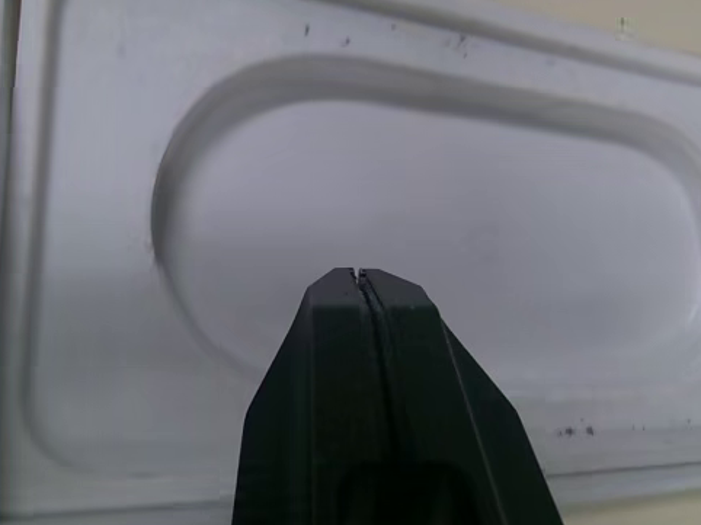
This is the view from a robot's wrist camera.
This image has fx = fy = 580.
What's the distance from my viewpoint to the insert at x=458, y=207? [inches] Looks like 4.8 inches.
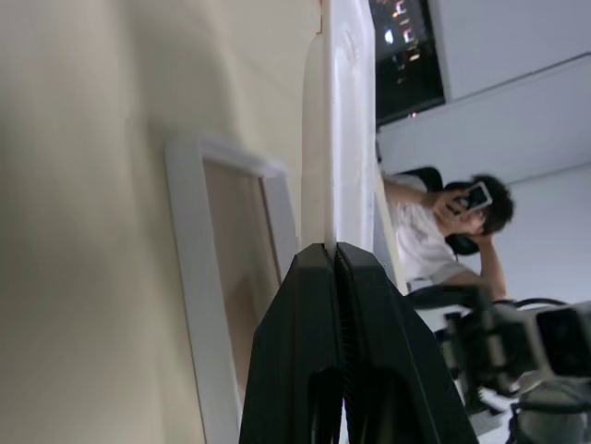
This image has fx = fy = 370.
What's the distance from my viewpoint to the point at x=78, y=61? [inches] Looks like 5.7 inches.
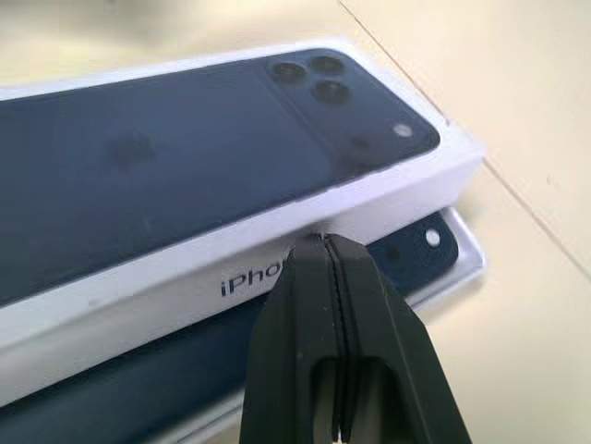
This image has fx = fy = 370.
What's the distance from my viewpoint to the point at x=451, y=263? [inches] Looks like 5.4 inches.
